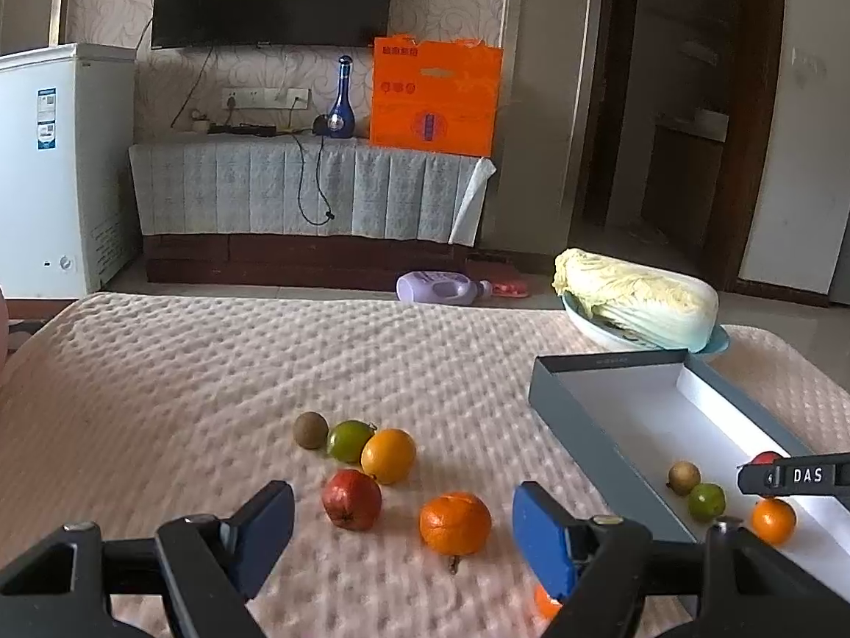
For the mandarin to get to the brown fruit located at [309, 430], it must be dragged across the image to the left.
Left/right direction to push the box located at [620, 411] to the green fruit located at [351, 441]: left.
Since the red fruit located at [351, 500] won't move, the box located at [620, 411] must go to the left in the image to meet it.
